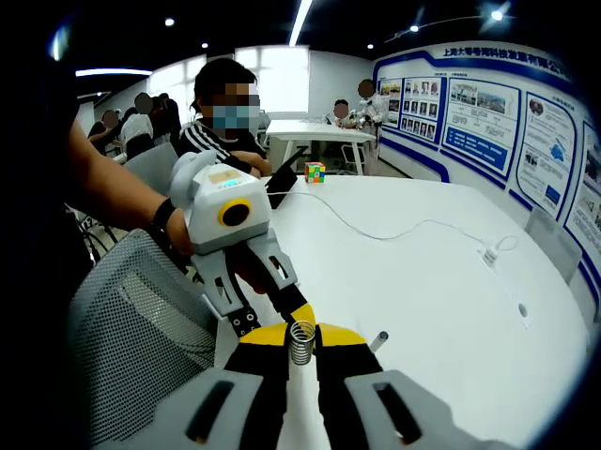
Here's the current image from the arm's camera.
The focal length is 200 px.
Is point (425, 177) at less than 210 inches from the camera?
yes
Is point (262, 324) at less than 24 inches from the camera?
yes
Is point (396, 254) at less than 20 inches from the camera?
yes
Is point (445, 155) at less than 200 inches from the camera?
yes
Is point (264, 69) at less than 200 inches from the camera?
yes
